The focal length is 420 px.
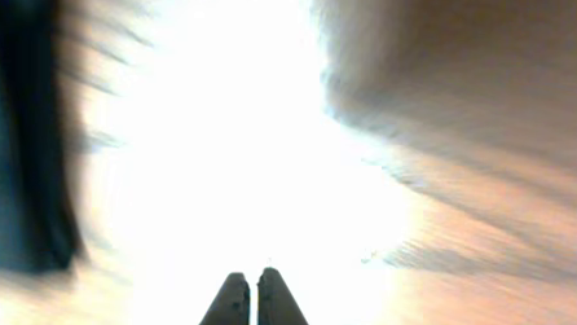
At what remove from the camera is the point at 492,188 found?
0.123 m

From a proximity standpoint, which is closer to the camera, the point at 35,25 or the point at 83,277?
the point at 35,25

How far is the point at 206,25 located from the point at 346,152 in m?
0.054

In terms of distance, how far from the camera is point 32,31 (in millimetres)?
126

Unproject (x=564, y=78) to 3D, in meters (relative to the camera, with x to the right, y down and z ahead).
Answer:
(0.066, -0.020, 0.105)

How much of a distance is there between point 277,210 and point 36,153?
9.3cm

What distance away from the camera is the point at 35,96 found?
138 millimetres

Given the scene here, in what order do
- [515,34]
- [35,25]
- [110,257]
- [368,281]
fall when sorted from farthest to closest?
1. [110,257]
2. [368,281]
3. [35,25]
4. [515,34]

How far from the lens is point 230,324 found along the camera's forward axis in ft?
0.223

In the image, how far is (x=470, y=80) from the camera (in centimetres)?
11.0

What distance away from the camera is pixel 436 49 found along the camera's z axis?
0.353ft

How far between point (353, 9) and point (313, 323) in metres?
0.115

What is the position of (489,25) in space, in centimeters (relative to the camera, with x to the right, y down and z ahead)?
(4.8, -3.3, 10.3)

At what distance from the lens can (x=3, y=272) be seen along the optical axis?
0.625ft

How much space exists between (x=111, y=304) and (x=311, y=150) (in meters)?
0.123

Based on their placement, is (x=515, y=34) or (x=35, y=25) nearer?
(x=515, y=34)

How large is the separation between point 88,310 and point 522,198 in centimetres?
18.1

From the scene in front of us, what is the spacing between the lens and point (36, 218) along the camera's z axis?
16.7 centimetres

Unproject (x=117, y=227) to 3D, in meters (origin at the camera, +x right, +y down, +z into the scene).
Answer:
(-0.067, 0.025, 0.160)

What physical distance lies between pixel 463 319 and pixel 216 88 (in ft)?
0.367

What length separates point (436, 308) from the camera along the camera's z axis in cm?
14.8

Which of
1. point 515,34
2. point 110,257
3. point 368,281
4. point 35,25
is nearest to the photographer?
point 515,34

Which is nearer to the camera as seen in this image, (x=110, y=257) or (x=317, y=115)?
(x=317, y=115)
